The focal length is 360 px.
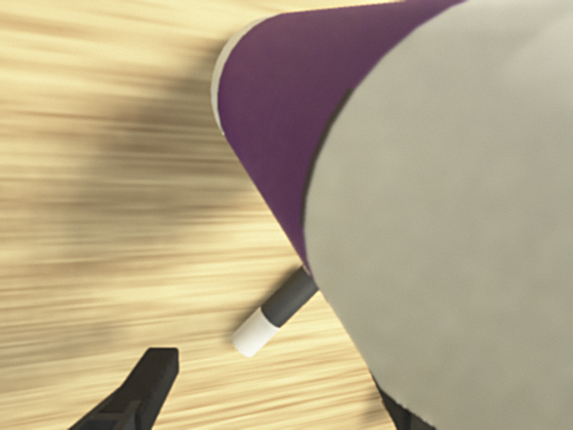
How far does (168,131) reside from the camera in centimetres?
12.7

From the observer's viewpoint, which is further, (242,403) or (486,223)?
(242,403)

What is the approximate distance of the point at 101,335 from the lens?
0.16 meters

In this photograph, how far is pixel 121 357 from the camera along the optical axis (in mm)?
165

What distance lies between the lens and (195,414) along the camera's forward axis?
0.20 m

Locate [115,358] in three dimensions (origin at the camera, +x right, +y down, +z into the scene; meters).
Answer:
(-0.079, 0.066, 0.165)

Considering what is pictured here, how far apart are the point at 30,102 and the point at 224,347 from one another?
134mm

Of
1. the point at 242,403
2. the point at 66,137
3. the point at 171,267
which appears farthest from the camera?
the point at 242,403

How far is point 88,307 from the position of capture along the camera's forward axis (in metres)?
0.15

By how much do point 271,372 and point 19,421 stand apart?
120 millimetres

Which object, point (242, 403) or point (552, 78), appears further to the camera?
point (242, 403)

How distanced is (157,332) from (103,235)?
0.181 ft

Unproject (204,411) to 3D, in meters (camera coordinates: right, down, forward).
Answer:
(-0.046, 0.110, 0.200)

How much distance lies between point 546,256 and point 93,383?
0.20m

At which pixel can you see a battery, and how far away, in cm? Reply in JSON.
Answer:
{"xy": [274, 312], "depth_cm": 16.5}

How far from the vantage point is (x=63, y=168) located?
0.400 ft

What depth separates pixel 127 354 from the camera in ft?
0.54

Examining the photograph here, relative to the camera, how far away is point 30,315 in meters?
0.14

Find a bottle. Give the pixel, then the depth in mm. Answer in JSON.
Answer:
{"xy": [424, 190], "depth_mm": 28}
